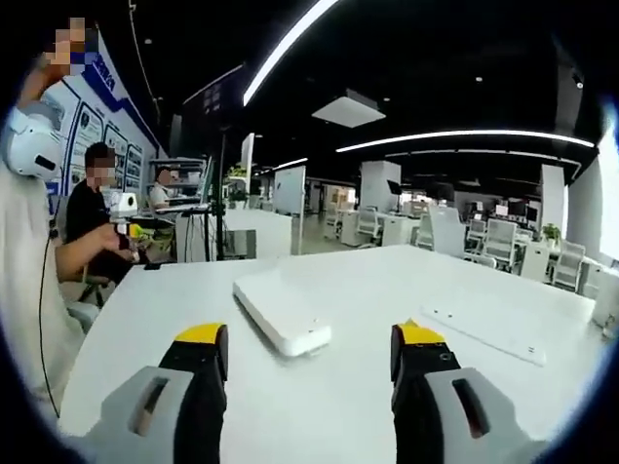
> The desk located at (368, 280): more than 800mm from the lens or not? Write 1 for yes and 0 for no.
0
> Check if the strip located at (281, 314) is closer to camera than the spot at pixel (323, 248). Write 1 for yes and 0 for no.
1
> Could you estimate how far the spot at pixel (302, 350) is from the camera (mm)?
Around 217mm.
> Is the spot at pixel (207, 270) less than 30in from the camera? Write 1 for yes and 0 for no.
1
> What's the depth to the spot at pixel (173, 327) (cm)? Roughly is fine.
It's 24cm away.
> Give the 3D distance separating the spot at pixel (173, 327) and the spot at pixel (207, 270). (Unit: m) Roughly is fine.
Just about 0.26m.
